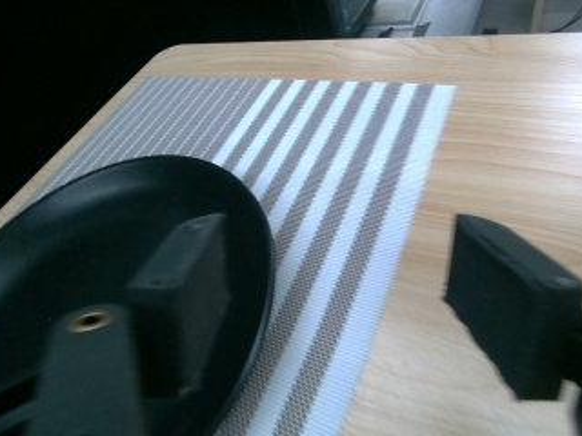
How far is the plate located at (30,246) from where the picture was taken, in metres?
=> About 0.257 metres.
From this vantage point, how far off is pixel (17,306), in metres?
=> About 0.239 metres.
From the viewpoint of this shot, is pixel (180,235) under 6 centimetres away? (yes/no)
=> No.
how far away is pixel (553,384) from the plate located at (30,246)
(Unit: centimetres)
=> About 28.5 centimetres.
